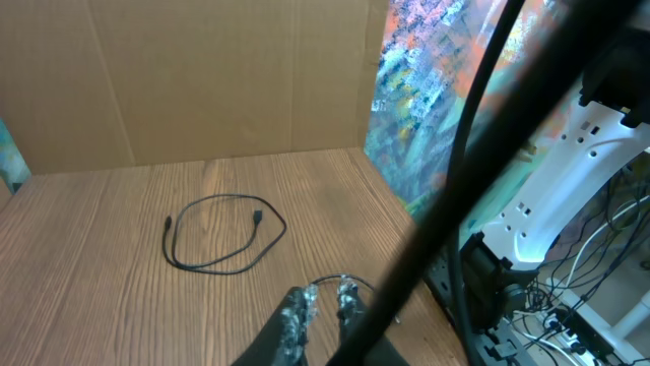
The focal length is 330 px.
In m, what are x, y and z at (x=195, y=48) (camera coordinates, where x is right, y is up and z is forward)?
(-0.273, 0.282, 0.685)

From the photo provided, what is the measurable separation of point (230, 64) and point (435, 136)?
643 millimetres

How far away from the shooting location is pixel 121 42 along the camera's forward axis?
64.2 cm

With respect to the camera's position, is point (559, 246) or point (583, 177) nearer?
point (583, 177)

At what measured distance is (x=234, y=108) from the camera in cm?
78.4

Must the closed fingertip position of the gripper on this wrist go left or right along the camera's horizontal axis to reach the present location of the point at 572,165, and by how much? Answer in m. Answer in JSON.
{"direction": "right", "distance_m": 0.254}

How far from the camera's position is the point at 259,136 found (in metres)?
0.848

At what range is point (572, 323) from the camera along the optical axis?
147.2 centimetres

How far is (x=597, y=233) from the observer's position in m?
1.238

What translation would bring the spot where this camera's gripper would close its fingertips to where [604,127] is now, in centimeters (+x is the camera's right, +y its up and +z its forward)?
(26.7, 8.7, 21.6)

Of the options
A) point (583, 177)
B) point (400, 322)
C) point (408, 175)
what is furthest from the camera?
point (408, 175)

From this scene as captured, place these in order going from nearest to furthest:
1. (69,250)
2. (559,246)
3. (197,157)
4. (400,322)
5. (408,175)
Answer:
(400,322) → (69,250) → (197,157) → (408,175) → (559,246)

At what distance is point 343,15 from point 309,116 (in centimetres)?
24.9

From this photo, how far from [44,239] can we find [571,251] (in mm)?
1883

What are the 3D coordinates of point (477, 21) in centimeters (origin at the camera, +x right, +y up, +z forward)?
(39.5, 42.0, 85.3)

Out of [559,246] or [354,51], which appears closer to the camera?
[354,51]

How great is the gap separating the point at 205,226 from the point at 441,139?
0.754 metres

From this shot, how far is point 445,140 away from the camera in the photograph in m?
1.054

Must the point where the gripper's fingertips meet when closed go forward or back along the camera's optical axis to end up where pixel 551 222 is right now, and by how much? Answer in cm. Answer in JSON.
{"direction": "forward", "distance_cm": 27.0}

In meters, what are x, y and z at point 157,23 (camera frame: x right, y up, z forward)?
(-0.330, 0.312, 0.641)

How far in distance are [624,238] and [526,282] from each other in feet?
3.700

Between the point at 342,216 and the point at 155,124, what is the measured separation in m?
0.474

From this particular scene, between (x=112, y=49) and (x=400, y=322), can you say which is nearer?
(x=400, y=322)

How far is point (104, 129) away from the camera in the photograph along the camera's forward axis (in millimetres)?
726

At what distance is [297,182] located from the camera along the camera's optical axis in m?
0.791

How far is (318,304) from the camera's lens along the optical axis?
530 mm

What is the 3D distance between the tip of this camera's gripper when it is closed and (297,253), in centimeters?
52.9
